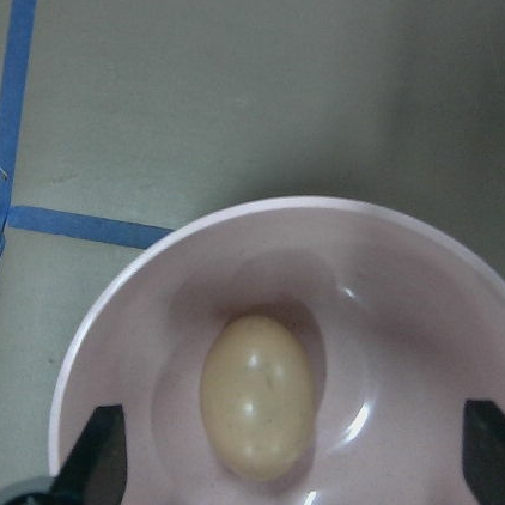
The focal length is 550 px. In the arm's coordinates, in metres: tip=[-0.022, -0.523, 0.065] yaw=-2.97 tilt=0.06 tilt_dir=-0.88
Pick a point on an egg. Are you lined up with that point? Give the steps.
Egg: at (256, 388)
Where the gripper would land: (286, 382)
Gap right in the picture ≈ -0.010 m
Gap up in the picture ≈ -0.001 m
Picture right, in the arm's axes = (cos(yaw), sin(yaw)) = (cos(-2.97), sin(-2.97)) = (-0.985, -0.171)
Picture up, in the arm's axes = (-sin(yaw), cos(yaw)) = (0.171, -0.985)
Move = gap right × picture right + gap up × picture up = -0.010 × (-0.985, -0.171) + (-0.001) × (0.171, -0.985) = (0.010, 0.003) m
Target = tip + move = (-0.022, -0.523) + (0.010, 0.003) = (-0.012, -0.520) m
Distance to move = √(0.010² + 0.003²) = 0.010 m
Lined up (within 0.02 m)? 0.010 < 0.02, so yes
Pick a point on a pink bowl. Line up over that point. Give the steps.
Pink bowl: at (409, 328)
Where the gripper would land: (286, 382)
Gap right in the picture ≈ 0.046 m
Gap up in the picture ≈ 0.015 m
Picture right, in the arm's axes = (cos(yaw), sin(yaw)) = (cos(-2.97), sin(-2.97)) = (-0.985, -0.171)
Picture up, in the arm's axes = (-sin(yaw), cos(yaw)) = (0.171, -0.985)
Move = gap right × picture right + gap up × picture up = 0.046 × (-0.985, -0.171) + 0.015 × (0.171, -0.985) = (-0.043, -0.023) m
Target = tip + move = (-0.022, -0.523) + (-0.043, -0.023) = (-0.065, -0.546) m
Distance to move = √((-0.043)² + (-0.023)²) = 0.049 m
Lined up already (within 0.02 m)? 0.049 ≥ 0.02, so no
